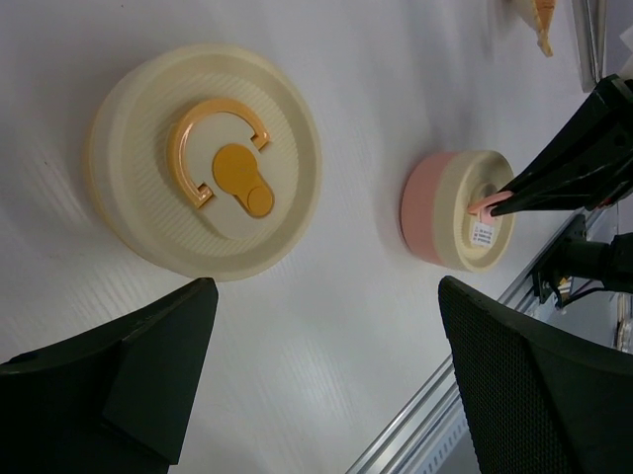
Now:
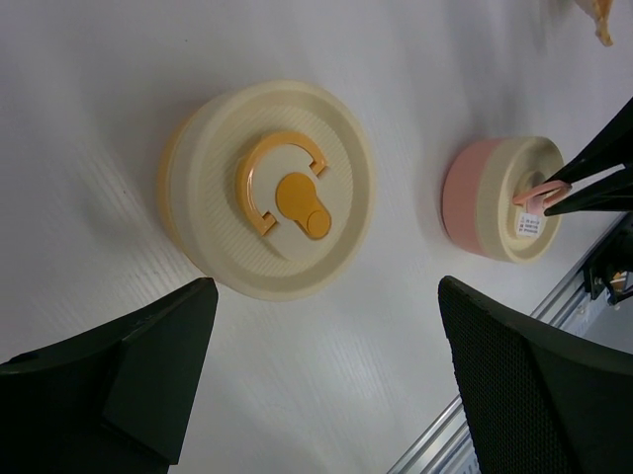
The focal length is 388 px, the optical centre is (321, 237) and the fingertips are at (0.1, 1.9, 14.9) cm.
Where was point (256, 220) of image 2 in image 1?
[191, 191]
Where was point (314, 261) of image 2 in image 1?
[256, 241]
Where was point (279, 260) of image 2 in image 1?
[217, 237]
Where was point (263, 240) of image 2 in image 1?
[198, 214]
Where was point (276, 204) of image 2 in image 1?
[213, 176]
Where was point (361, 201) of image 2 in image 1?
[307, 183]
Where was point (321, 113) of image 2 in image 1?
[262, 83]
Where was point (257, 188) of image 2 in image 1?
[191, 156]
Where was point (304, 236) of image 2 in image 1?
[244, 213]
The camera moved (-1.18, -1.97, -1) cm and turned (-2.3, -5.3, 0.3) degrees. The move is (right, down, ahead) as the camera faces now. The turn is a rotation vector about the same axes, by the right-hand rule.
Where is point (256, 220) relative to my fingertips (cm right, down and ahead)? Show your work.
In image 1: (191, 191)
Lens distortion: small
With the camera's turn undone = (191, 191) rotated by (2.3, 5.3, -0.3) degrees = (229, 177)
Shift in y = 177 − 220 = -43 px
Pixels from centre = 177 − 237 = -60 px
Depth = (focal length × move down − pixels from centre × move ahead) ÷ shift = (388 × (-1.97) − (-60) × (-1)) ÷ (-43) = (-764.36 − 60) ÷ (-43) = -824.36 ÷ (-43) = 19.2 cm
Right of the camera = (x − centre x) × depth ÷ focal length = (256 − 321) × 19.2 ÷ 388 = -3.2 cm
Down from the camera = (y − centre y) × depth ÷ focal length = (220 − 237) × 19.2 ÷ 388 = -0.8 cm
Offset = (right, down, depth) − fingertips = (-3.2, -0.8, 19.2) − (0.1, 1.9, 14.9) = (-3.3, -2.7, 4.3) cm
Is that point where the fingertips would close? no
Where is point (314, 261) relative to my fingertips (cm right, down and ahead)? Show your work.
In image 1: (256, 241)
Lens distortion: small
With the camera's turn undone = (256, 241) rotated by (2.3, 5.3, -0.3) degrees = (292, 226)
Shift in y = 226 − 261 = -35 px
Pixels from centre = 226 − 237 = -11 px
Depth = (focal length × move down − pixels from centre × move ahead) ÷ shift = (388 × (-1.97) − (-11) × (-1)) ÷ (-35) = (-764.36 − 11) ÷ (-35) = -775.36 ÷ (-35) = 22.2 cm
Right of the camera = (x − centre x) × depth ÷ focal length = (314 − 321) × 22.2 ÷ 388 = -0.4 cm
Down from the camera = (y − centre y) × depth ÷ focal length = (261 − 237) × 22.2 ÷ 388 = 1.4 cm
Offset = (right, down, depth) − fingertips = (-0.4, 1.4, 22.2) − (0.1, 1.9, 14.9) = (-0.5, -0.5, 7.3) cm
Is that point where the fingertips would close? no
